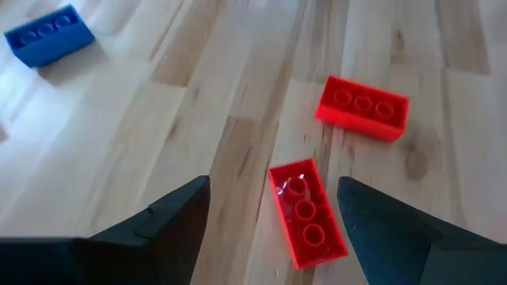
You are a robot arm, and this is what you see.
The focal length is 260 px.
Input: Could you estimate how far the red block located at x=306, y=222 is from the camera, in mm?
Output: The red block located at x=306, y=222 sits about 159 mm away.
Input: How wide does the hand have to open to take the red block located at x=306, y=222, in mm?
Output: About 32 mm.
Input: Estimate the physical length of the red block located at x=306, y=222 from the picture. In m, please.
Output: 0.062 m.
